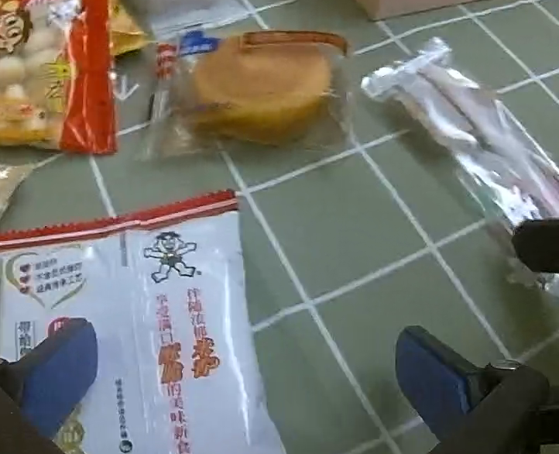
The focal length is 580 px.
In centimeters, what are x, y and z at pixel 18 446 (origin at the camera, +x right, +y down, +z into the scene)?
(-3.5, 3.1, 7.0)

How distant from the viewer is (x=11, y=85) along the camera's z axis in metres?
0.212

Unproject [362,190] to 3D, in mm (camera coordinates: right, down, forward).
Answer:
(31, -13, 212)

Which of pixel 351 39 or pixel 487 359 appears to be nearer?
pixel 487 359

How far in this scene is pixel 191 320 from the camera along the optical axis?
166mm

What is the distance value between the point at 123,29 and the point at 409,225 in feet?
0.505

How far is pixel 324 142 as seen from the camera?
225 mm

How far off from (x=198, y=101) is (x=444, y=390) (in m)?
0.147

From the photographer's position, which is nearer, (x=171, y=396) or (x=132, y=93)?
(x=171, y=396)

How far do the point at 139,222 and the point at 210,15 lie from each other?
0.427 feet

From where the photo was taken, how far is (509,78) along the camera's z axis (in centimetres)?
24.6

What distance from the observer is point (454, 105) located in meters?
0.225

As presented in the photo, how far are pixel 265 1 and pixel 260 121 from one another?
3.85 inches

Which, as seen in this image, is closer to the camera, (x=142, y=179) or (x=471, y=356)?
(x=471, y=356)

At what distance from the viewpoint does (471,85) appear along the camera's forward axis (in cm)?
23.0

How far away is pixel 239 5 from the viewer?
0.275m

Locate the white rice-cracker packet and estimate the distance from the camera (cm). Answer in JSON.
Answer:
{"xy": [135, 341], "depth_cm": 16.2}

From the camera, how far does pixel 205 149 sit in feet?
0.732
